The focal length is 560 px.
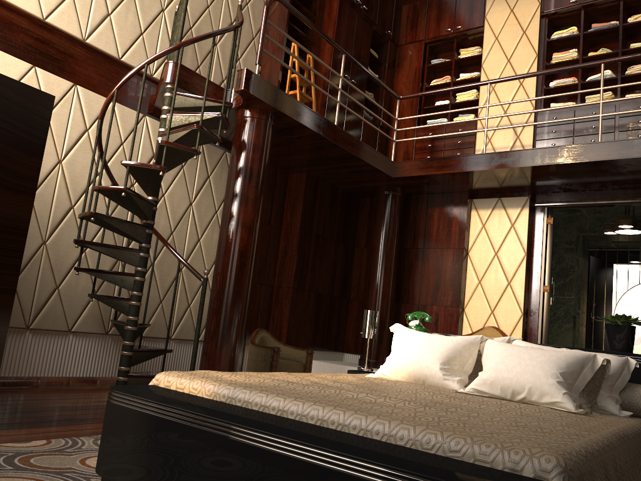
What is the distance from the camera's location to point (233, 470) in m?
1.43

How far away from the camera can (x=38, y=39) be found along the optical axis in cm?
391

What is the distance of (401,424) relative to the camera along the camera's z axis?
1.47m

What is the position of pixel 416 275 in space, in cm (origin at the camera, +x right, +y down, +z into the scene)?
(104, 38, 600)

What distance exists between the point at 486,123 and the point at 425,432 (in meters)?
4.29

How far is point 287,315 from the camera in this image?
5.58 meters

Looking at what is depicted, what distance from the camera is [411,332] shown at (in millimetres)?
2861

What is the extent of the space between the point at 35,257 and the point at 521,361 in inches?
125

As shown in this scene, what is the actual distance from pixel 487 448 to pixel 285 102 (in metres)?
3.43

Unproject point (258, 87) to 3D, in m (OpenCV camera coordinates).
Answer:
(-0.45, -1.12, 4.06)

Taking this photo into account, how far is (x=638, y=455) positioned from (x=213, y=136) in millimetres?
2987

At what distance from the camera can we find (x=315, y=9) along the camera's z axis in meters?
6.08

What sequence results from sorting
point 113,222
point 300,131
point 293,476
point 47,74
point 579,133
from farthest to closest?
point 579,133
point 300,131
point 47,74
point 113,222
point 293,476

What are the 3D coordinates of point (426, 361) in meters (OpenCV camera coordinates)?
(0.51, 0.58, 2.67)

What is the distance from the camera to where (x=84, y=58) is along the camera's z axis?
13.7ft

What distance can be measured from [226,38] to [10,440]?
4018 millimetres

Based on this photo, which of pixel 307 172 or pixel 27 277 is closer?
pixel 27 277

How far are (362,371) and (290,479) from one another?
92.3 inches

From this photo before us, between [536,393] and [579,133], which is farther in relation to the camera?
[579,133]

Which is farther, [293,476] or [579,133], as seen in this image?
[579,133]

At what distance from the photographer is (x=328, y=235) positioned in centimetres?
612

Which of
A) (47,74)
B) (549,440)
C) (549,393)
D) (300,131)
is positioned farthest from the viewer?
(300,131)

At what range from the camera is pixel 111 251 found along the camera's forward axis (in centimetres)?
373
